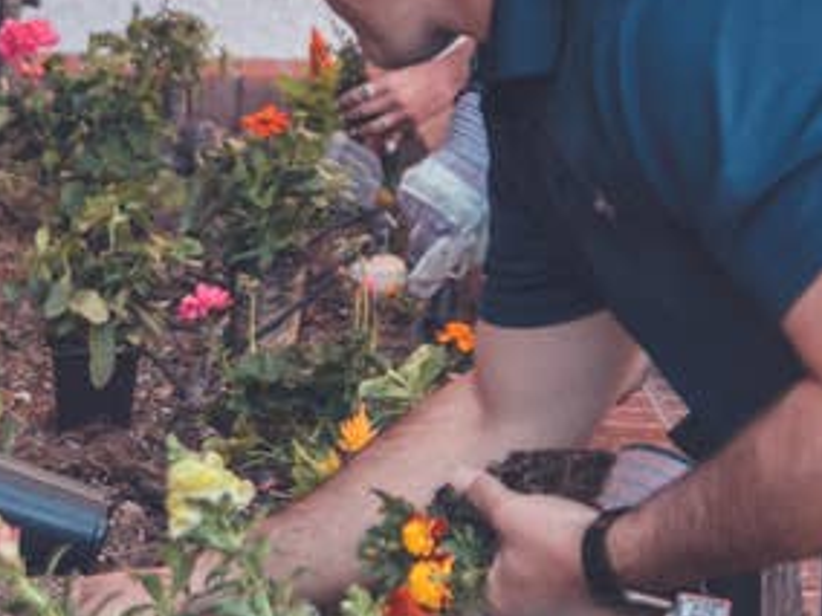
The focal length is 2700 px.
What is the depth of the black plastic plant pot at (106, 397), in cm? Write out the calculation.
Opposite edges: (80, 337), (80, 430)
Physical size ≈ 16.2 cm
Size in pixels = 430 − 337 = 93 px
Distance = focal length × physical size / size in pixels = 2700 × 16.2 / 93 = 470.3 cm
